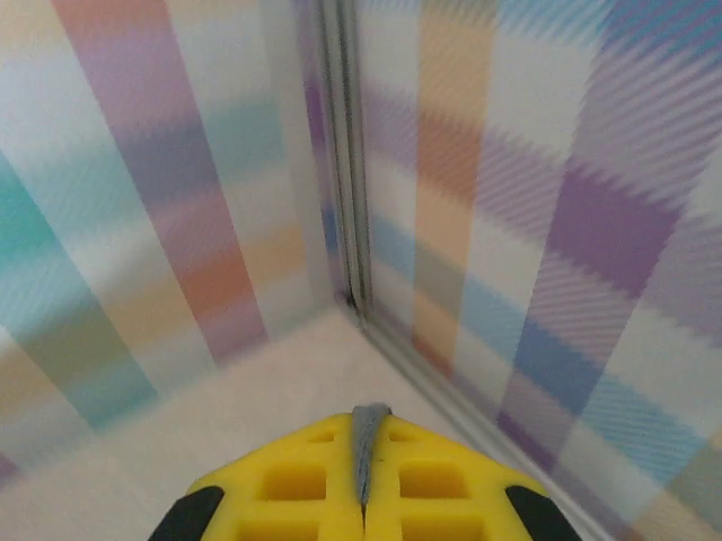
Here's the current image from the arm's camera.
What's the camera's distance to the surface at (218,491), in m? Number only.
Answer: 0.063
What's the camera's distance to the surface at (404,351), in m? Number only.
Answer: 0.656
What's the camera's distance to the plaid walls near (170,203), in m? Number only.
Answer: 0.495
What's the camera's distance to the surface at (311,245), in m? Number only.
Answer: 0.653
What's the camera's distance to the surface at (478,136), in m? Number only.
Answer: 0.410
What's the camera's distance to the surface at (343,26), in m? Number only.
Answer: 0.472
